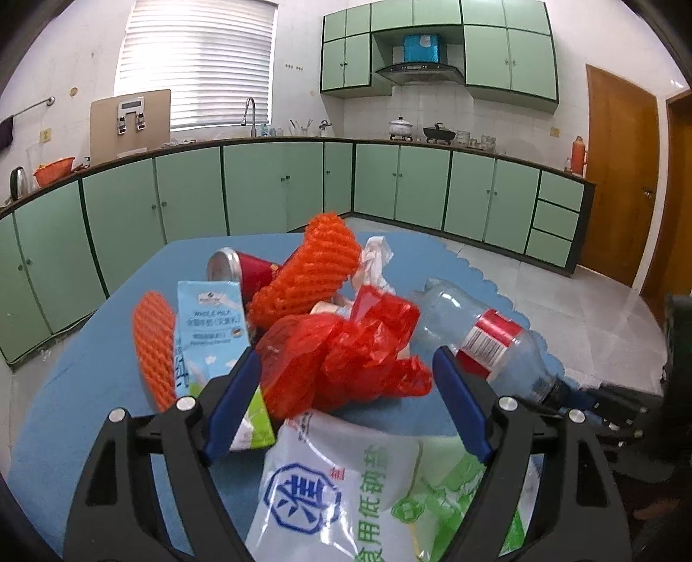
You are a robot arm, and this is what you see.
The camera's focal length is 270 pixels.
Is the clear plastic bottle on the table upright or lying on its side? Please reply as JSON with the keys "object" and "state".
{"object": "clear plastic bottle", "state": "lying on its side"}
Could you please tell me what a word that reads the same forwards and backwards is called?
A word that reads the same forwards and backwards is called a palindrome.
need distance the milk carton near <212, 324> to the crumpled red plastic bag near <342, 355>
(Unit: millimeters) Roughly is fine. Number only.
92
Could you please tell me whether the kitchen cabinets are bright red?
No, the kitchen cabinets are green.
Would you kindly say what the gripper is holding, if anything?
Nothing, it looks empty
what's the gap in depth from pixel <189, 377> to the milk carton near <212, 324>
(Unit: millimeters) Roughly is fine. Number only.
27
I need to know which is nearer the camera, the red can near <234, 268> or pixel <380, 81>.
red can near <234, 268>
